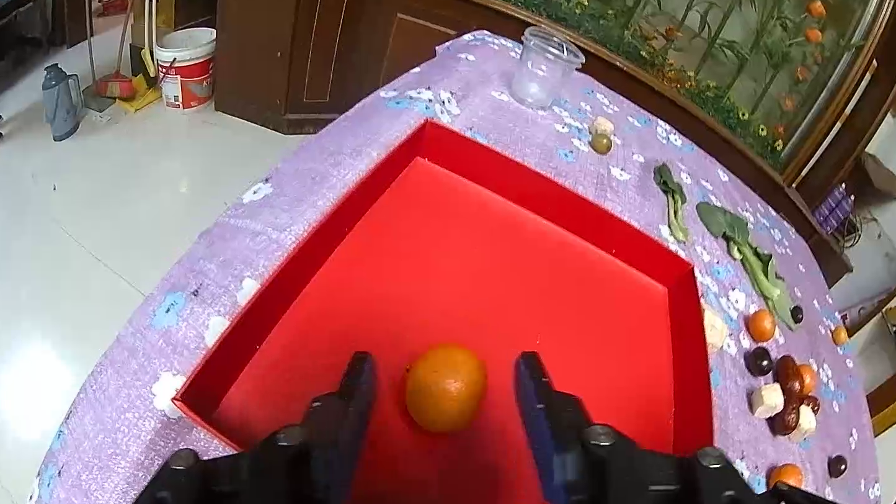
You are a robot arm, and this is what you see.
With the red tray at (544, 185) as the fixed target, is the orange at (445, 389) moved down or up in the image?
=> up
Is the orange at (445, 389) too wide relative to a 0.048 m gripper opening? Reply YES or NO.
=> NO
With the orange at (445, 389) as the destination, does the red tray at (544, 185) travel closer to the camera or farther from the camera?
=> closer
